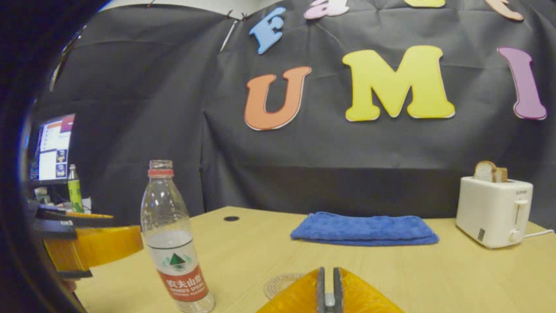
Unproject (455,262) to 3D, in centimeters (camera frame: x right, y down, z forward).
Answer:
(31.6, 22.2, 23.2)

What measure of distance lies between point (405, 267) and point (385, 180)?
0.34 metres

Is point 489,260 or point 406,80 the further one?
point 406,80

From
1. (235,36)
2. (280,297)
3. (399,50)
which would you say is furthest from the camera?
(235,36)

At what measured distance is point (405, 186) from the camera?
52.6 cm

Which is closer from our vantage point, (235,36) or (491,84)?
(491,84)

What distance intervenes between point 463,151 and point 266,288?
0.62m

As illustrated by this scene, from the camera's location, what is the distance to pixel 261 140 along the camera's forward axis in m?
0.85

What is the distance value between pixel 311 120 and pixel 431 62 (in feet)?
1.58

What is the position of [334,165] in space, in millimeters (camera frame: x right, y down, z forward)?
(182, 34, 659)

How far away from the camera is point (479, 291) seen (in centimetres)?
12.6

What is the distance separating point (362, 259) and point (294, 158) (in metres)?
0.48

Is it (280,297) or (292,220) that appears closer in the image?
(280,297)

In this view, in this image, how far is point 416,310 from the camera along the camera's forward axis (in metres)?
0.15

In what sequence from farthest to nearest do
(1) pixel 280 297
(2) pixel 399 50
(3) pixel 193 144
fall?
1. (3) pixel 193 144
2. (2) pixel 399 50
3. (1) pixel 280 297

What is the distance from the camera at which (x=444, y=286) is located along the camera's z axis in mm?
180

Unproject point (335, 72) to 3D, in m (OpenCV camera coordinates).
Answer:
(0.193, -0.362, 0.707)

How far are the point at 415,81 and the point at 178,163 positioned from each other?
1036 mm

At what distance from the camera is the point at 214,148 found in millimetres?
1011

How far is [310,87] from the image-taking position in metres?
0.75

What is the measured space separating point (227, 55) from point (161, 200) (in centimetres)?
117.2

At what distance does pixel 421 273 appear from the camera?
0.24 m

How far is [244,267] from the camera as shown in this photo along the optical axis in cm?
35.4
